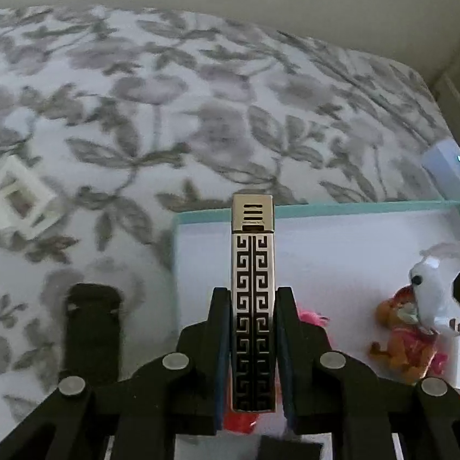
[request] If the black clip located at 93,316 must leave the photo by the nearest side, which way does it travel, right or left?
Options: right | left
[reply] left
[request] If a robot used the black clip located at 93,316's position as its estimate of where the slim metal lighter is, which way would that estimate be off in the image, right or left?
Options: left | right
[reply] left
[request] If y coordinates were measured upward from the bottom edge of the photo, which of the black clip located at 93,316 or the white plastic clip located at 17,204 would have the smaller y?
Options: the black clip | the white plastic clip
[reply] the black clip
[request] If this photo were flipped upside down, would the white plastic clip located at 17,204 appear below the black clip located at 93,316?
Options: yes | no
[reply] yes
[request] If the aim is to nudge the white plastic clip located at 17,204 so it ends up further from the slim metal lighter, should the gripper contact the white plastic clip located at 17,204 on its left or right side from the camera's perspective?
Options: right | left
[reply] right
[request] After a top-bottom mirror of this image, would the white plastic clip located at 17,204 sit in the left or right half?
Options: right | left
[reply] left
